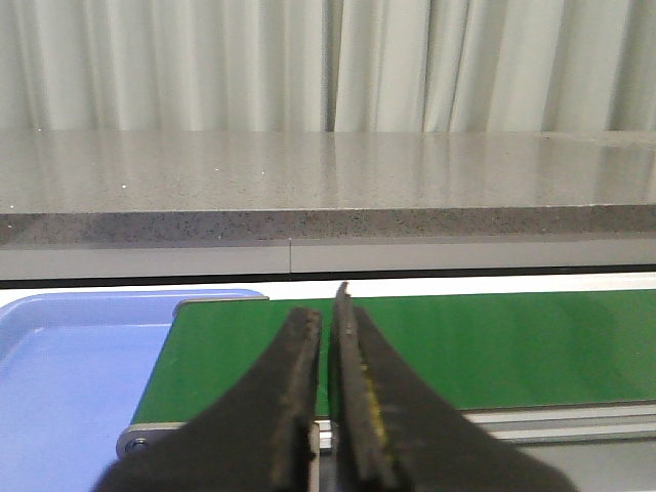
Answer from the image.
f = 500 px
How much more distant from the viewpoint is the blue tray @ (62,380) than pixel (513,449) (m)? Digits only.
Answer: 0.375
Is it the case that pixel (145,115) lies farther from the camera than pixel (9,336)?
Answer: yes
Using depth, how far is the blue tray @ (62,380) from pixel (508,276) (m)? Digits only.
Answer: 0.506
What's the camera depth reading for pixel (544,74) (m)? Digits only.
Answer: 1.002
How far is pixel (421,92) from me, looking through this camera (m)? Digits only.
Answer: 1.009
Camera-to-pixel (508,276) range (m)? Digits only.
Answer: 0.644
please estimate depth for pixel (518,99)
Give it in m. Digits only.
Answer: 1.017
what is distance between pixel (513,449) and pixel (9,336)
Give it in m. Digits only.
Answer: 0.527
